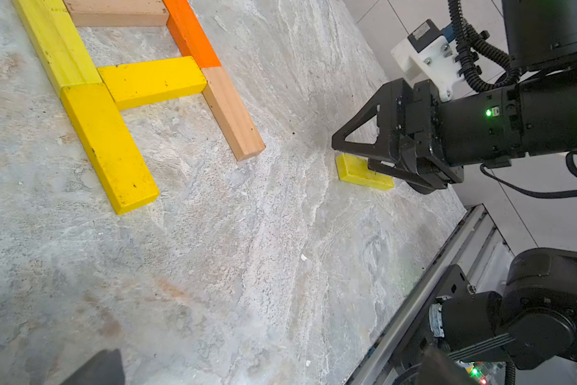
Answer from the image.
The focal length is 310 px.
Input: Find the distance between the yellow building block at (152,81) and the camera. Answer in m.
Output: 0.260 metres
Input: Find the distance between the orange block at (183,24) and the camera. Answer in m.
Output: 0.309 metres
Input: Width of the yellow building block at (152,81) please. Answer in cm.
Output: 3.3 centimetres
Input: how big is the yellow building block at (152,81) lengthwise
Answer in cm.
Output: 8.5 centimetres
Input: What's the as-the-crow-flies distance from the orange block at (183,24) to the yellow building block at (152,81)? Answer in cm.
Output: 8.3 centimetres
